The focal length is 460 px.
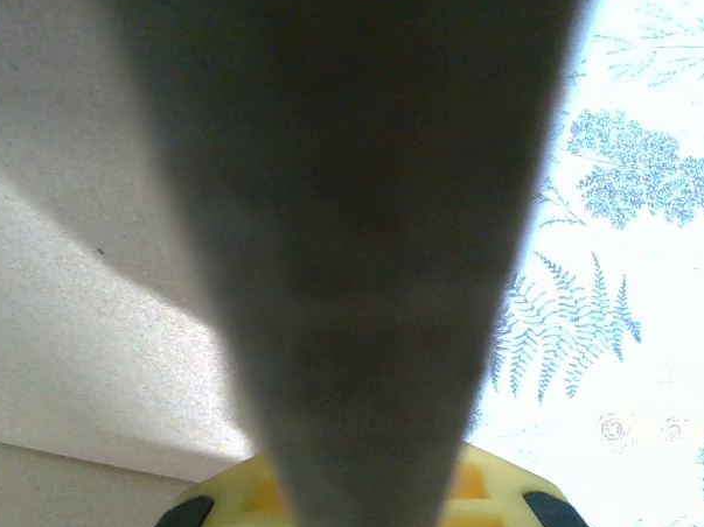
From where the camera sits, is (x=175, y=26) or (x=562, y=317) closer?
(x=175, y=26)

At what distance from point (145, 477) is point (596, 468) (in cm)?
27.6

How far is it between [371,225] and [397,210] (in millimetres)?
19

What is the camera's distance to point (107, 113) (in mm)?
260

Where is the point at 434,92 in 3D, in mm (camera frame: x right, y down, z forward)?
(50, -102, 272)

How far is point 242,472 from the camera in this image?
0.072m

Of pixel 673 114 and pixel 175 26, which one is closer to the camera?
pixel 175 26

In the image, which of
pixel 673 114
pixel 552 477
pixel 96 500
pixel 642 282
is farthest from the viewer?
pixel 673 114

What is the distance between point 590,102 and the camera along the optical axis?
329 mm

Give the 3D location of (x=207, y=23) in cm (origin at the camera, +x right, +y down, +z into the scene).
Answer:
(-7.9, -13.0, 24.9)

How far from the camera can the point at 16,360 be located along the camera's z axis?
0.812ft

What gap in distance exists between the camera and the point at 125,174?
25.8 centimetres

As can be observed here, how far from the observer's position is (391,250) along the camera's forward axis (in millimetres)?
255

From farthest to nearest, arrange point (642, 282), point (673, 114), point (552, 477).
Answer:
point (673, 114) → point (642, 282) → point (552, 477)

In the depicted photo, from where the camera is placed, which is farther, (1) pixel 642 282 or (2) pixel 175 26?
(1) pixel 642 282

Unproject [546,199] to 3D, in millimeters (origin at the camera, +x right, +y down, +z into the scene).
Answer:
(135, -44, 312)

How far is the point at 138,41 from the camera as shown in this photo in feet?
0.835

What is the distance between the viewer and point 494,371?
0.290 m

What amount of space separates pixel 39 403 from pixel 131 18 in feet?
0.715

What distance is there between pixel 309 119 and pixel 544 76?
7.51 inches

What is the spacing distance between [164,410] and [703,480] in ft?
1.147

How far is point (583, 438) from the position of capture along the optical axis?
0.291 m
